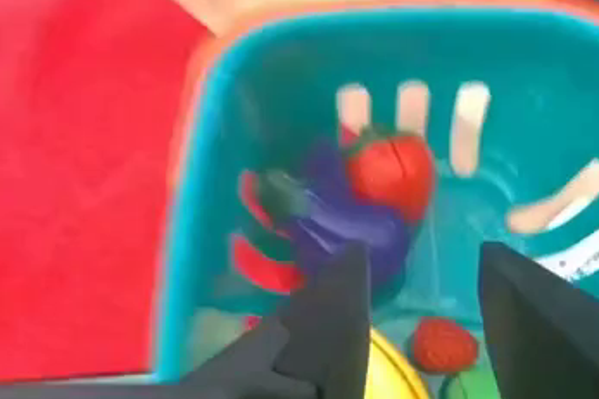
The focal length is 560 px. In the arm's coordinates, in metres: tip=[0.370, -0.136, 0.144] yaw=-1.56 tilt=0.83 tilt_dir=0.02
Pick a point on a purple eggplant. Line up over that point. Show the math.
Purple eggplant: at (339, 220)
Spot straight below the gripper: (401, 369)
Offset right in the image ~ -0.025 m
Offset up in the image ~ 0.057 m
Image right, in the arm's axes = (cos(yaw), sin(yaw)) = (cos(-1.56), sin(-1.56)) = (0.011, -1.000)
Image up, in the arm's axes = (-sin(yaw), cos(yaw)) = (1.000, 0.011)
Move = offset right * image right + offset up * image up = -0.025 * (0.011, -1.000) + 0.057 * (1.000, 0.011) = (0.057, 0.026) m
New position = tip + move = (0.370, -0.136) + (0.057, 0.026) = (0.427, -0.110) m
Distance to move = sqrt(0.057**2 + 0.026**2) = 0.063 m
Lined up before the move (within 0.02 m)? 0.063 >= 0.02, so no
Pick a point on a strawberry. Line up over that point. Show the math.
Strawberry: at (392, 171)
Spot straight below the gripper: (401, 369)
Offset right in the image ~ -0.003 m
Offset up in the image ~ 0.076 m
Image right, in the arm's axes = (cos(yaw), sin(yaw)) = (cos(-1.56), sin(-1.56)) = (0.011, -1.000)
Image up, in the arm's axes = (-sin(yaw), cos(yaw)) = (1.000, 0.011)
Move = offset right * image right + offset up * image up = -0.003 * (0.011, -1.000) + 0.076 * (1.000, 0.011) = (0.076, 0.004) m
New position = tip + move = (0.370, -0.136) + (0.076, 0.004) = (0.446, -0.132) m
Distance to move = sqrt(0.076**2 + 0.004**2) = 0.076 m
Lined up before the move (within 0.02 m)? 0.076 >= 0.02, so no
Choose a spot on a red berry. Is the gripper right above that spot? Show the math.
Red berry: at (442, 341)
Spot straight below the gripper: (401, 369)
Offset right in the image ~ 0.017 m
Offset up in the image ~ 0.012 m
Image right, in the arm's axes = (cos(yaw), sin(yaw)) = (cos(-1.56), sin(-1.56)) = (0.011, -1.000)
Image up, in the arm's axes = (-sin(yaw), cos(yaw)) = (1.000, 0.011)
Move = offset right * image right + offset up * image up = 0.017 * (0.011, -1.000) + 0.012 * (1.000, 0.011) = (0.012, -0.017) m
New position = tip + move = (0.370, -0.136) + (0.012, -0.017) = (0.382, -0.153) m
Distance to move = sqrt(0.012**2 + (-0.017)**2) = 0.021 m
Lined up (within 0.02 m)? 0.021 >= 0.02, so no
